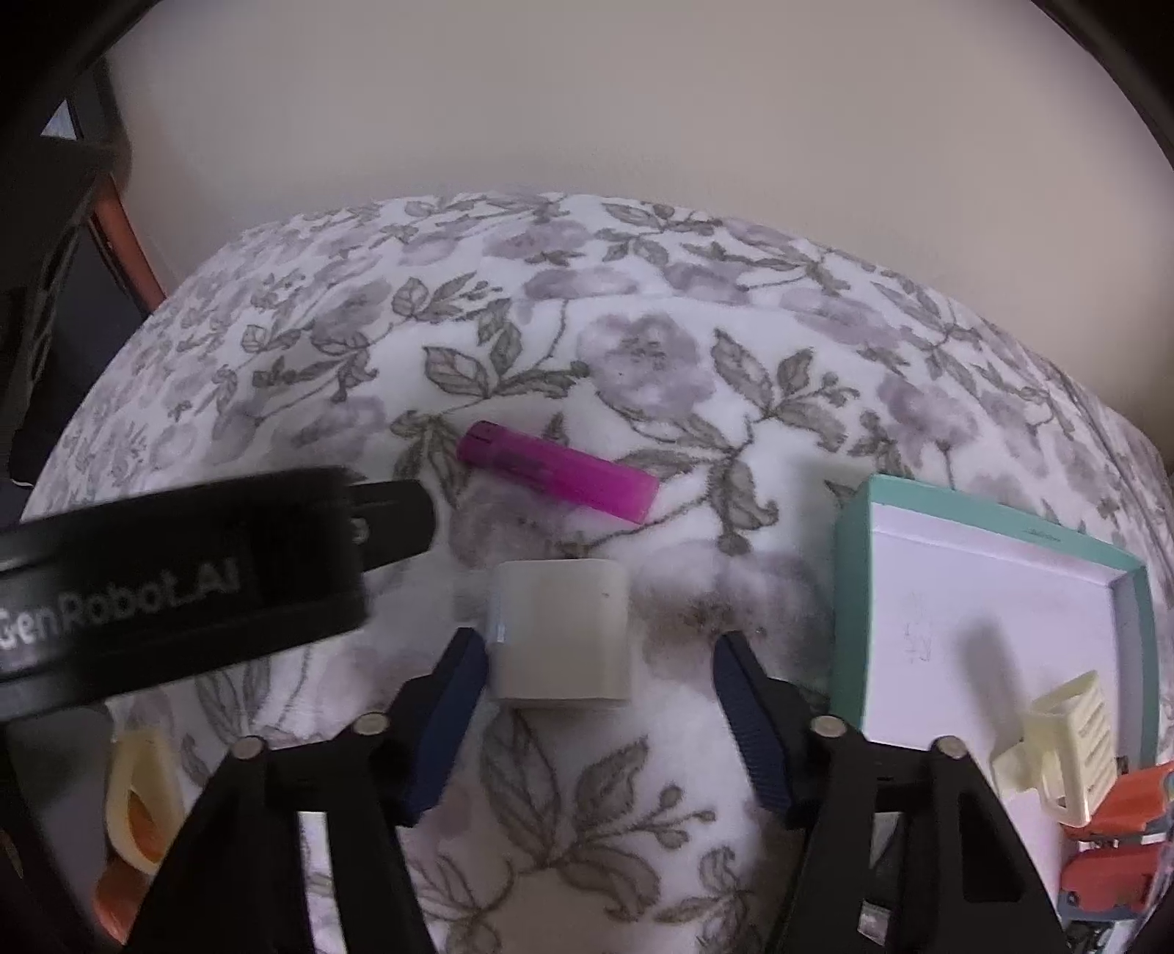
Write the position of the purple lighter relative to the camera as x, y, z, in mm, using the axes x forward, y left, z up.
[167, 15, 13]
